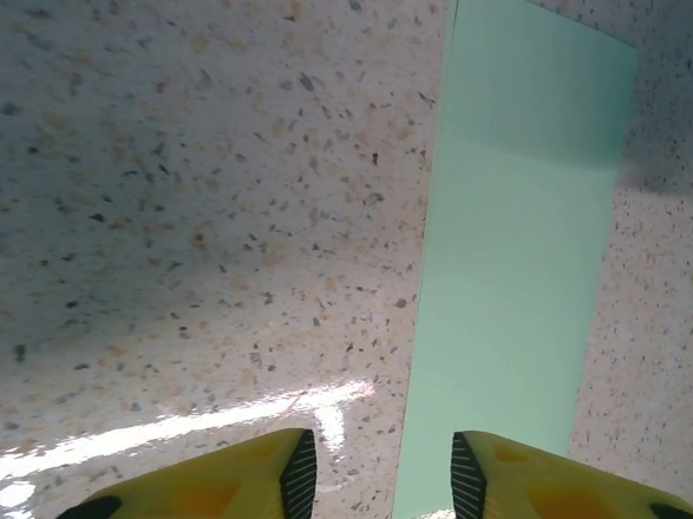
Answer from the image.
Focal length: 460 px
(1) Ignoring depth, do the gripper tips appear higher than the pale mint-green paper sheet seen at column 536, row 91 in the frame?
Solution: no
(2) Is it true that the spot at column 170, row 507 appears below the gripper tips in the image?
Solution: yes
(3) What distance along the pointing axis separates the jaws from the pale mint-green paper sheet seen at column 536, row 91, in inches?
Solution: 4.5 inches
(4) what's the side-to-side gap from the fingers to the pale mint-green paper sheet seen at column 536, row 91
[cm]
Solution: right 5.5 centimeters
